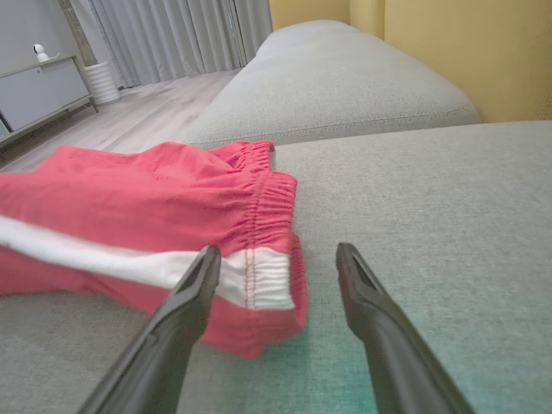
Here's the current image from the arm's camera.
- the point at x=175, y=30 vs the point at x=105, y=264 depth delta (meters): 3.16
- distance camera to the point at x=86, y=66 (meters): 2.84
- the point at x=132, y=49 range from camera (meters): 3.43
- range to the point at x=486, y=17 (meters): 0.51
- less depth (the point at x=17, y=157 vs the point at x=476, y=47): point at x=476, y=47
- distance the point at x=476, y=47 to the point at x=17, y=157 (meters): 2.60
